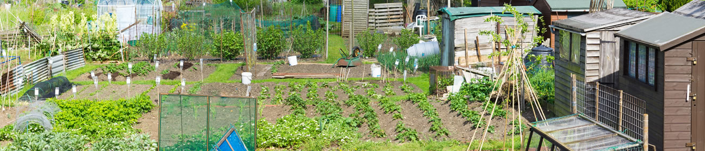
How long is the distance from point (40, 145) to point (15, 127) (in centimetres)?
387

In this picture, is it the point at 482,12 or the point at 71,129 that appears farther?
the point at 482,12

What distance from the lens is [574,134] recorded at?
8972 millimetres

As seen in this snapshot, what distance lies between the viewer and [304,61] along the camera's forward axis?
24.2m

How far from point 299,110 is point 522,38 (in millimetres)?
4620

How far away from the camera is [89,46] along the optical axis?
24080 millimetres

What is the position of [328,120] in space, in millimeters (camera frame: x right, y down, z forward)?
(-425, 777, 14259)

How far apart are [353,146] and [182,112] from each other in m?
2.60

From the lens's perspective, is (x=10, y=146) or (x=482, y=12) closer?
(x=10, y=146)

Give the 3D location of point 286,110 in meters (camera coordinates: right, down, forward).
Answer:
(-1.28, 0.67, 16.01)

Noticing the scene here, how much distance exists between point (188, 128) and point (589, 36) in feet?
20.9

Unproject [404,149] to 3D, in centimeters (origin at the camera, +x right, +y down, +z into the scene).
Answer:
(76, 108, 1205)

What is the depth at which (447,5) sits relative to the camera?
36.4 metres

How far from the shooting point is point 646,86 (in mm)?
10634

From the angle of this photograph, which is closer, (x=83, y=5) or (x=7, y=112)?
(x=7, y=112)

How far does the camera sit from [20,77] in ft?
61.5

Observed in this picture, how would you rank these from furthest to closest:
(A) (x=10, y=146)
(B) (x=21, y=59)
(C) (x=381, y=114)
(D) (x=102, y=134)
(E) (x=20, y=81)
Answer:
1. (B) (x=21, y=59)
2. (E) (x=20, y=81)
3. (C) (x=381, y=114)
4. (D) (x=102, y=134)
5. (A) (x=10, y=146)

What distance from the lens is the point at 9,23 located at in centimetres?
3256

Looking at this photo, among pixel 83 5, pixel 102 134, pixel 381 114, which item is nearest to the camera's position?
pixel 102 134

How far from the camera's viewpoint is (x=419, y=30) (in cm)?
3014

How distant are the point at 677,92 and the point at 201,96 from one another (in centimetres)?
614

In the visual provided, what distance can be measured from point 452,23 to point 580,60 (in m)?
6.99

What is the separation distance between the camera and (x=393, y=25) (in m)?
33.0
